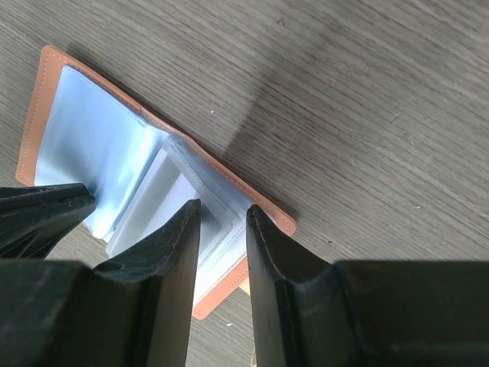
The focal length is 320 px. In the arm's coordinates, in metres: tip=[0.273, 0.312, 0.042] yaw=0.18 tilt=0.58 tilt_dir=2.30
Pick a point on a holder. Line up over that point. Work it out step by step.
Holder: pixel (35, 130)
Where the gripper would land: (230, 196)
Gap right in the image ≈ -0.123 m
Gap up in the image ≈ 0.021 m
Image right, in the arm's axes = (cos(yaw), sin(yaw)) = (cos(0.18), sin(0.18)) = (0.984, 0.179)
Image up, in the arm's axes = (-sin(yaw), cos(yaw)) = (-0.179, 0.984)
Move = gap right × image right + gap up × image up = -0.123 × (0.984, 0.179) + 0.021 × (-0.179, 0.984) = (-0.125, -0.001) m
New position = tip + move = (0.273, 0.312) + (-0.125, -0.001) = (0.148, 0.311) m
Length of the move = √((-0.125)² + (-0.001)²) = 0.125 m
Already lined up (within 0.02 m)? 0.125 ≥ 0.02, so no
